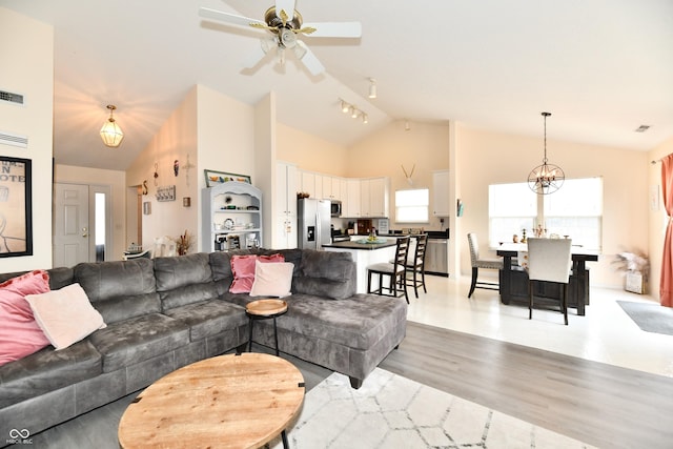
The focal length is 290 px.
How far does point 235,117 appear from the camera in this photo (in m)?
5.24

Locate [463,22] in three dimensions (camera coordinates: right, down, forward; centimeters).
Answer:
(114, -182, 263)

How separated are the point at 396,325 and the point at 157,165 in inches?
212

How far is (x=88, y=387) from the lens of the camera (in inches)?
74.8

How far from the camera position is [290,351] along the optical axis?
8.68 feet

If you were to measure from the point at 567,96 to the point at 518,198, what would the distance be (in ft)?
10.2

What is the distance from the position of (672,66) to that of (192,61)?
17.5 ft

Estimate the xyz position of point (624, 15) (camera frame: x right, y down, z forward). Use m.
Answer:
(1.98, -1.44, 2.02)

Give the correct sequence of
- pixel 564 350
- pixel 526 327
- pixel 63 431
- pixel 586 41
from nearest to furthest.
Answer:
pixel 63 431
pixel 586 41
pixel 564 350
pixel 526 327

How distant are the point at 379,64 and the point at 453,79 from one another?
1.04 meters

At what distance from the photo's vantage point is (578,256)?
12.5ft

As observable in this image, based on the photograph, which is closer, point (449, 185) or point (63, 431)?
point (63, 431)

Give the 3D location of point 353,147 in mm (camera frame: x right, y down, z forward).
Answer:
(511, -2262, 8609)

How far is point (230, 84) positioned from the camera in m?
4.87

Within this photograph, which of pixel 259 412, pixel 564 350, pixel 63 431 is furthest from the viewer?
pixel 564 350

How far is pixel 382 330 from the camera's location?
2445 millimetres

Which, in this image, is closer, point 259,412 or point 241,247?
point 259,412

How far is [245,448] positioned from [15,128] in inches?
150

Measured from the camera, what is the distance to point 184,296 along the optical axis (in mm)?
2965

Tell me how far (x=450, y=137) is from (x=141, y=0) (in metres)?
5.56

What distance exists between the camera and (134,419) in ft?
4.20

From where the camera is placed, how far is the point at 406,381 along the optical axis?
2361 mm

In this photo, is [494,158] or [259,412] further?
[494,158]
